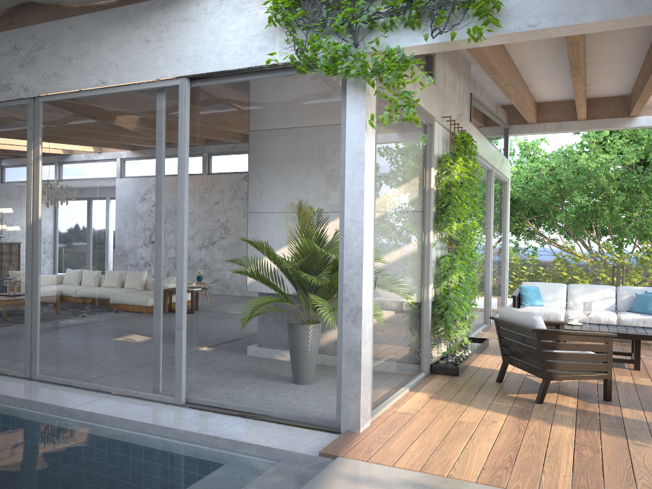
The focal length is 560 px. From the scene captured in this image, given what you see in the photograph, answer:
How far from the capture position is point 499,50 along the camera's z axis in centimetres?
640

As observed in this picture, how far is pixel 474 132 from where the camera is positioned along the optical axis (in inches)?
307

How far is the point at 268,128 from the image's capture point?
4.45 metres

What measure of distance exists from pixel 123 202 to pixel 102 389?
1694 mm

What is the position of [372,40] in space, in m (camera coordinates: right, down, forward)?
(0.32, -1.41, 3.91)

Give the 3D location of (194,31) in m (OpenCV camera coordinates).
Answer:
(-1.08, -1.75, 4.64)

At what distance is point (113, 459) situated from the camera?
12.1ft

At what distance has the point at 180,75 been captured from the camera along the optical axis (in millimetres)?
4694

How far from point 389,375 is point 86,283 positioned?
285cm

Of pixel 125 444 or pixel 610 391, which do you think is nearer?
pixel 125 444

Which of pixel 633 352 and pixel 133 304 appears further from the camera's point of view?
pixel 633 352

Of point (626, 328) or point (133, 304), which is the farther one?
point (626, 328)

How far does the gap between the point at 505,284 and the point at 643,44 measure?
213 inches

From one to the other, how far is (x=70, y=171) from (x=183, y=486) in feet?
10.7

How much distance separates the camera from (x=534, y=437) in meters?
3.99

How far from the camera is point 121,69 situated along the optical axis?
4.97 metres

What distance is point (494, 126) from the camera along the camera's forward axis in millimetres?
9770

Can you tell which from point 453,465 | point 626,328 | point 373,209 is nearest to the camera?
point 453,465

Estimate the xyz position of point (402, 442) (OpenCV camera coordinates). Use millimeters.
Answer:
(518, 1350, 3842)

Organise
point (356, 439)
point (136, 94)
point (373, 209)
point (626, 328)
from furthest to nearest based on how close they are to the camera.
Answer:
point (626, 328), point (136, 94), point (373, 209), point (356, 439)

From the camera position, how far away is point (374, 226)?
14.0ft

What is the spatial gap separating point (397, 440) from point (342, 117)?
2.34 metres

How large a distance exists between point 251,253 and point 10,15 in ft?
11.9
